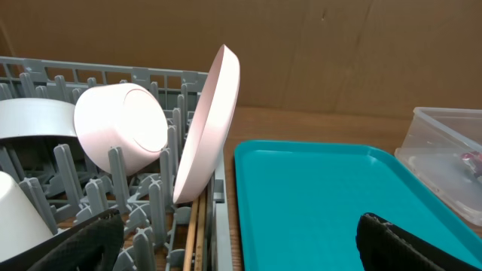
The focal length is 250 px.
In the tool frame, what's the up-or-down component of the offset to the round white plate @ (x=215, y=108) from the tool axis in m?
up 0.004 meters

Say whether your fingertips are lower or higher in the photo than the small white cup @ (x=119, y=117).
lower

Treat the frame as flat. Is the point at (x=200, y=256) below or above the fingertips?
below

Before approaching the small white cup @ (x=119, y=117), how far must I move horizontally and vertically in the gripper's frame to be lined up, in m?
left 0.132 meters; down 0.025 meters

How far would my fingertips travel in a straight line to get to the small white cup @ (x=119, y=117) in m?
approximately 0.219 meters

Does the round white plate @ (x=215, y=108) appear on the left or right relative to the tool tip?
left

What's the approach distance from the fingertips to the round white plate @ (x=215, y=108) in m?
approximately 0.119 meters

